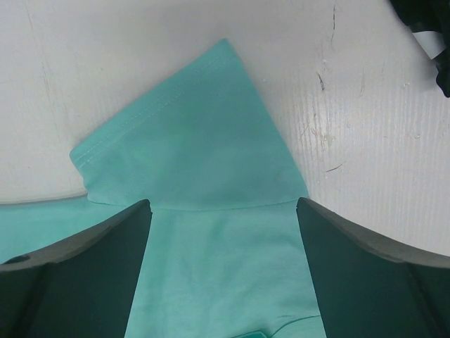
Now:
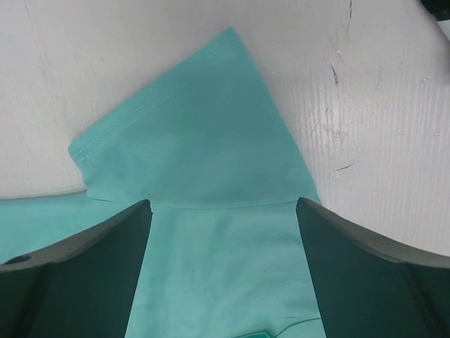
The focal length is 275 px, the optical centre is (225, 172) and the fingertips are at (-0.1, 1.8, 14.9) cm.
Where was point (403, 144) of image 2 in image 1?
[387, 146]
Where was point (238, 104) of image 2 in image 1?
[232, 110]
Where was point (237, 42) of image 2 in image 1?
[230, 53]
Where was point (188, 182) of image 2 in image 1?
[186, 185]
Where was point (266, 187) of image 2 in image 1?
[260, 189]
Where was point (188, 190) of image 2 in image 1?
[186, 192]
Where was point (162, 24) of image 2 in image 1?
[160, 36]
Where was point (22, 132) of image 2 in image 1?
[24, 138]
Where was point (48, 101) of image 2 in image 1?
[50, 109]
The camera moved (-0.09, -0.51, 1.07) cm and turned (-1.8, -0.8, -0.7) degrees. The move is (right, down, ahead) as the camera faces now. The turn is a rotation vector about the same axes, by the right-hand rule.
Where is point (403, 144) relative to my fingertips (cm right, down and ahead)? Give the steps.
In image 1: (387, 146)
Lens distortion: small
Corrected for the turn = (387, 146) rotated by (1.8, 0.8, 0.7) degrees = (393, 139)
Shift in x = 393 - 403 = -10 px
Pixels from centre = 393 - 225 = 168 px
Depth = (focal length * move right - pixels from centre * move ahead) / shift = (275 * (-0.09) - 168 * 1.07) / (-10) = (-24.75 - 179.76) / (-10) = -204.51 / (-10) = 20.5 cm
Right of the camera = (x - centre x) * depth / focal length = (403 - 225) * 20.5 / 275 = 13.3 cm
Down from the camera = (y - centre y) * depth / focal length = (144 - 172) * 20.5 / 275 = -2.1 cm
Offset = (right, down, depth) - fingertips = (13.3, -2.1, 20.5) - (-0.1, 1.8, 14.9) = (13.4, -3.9, 5.6) cm
Between the fingers? no
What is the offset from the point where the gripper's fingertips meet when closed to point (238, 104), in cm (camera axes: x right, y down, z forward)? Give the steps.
In image 1: (232, 110)
Lens distortion: small
Corrected for the turn = (232, 110) rotated by (1.8, 0.8, 0.7) degrees = (237, 101)
Shift in y = 101 - 104 = -3 px, too small to triangulate
Depth: about 20.2 cm
Right of the camera = (x - centre x) * depth / focal length = (238 - 225) * 20.2 / 275 = 1.0 cm
Down from the camera = (y - centre y) * depth / focal length = (104 - 172) * 20.2 / 275 = -5.0 cm
Offset = (right, down, depth) - fingertips = (1.0, -5.0, 20.2) - (-0.1, 1.8, 14.9) = (1.1, -6.8, 5.3) cm
Between the fingers? no
